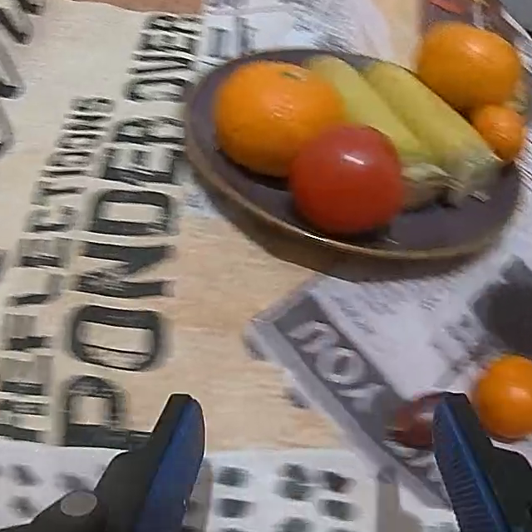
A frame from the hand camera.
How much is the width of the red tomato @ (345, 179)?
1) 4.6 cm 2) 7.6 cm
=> 1) 4.6 cm
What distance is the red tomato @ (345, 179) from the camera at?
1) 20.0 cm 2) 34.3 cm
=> 1) 20.0 cm
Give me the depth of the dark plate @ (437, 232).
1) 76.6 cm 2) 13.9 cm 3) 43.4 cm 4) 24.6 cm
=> 4) 24.6 cm
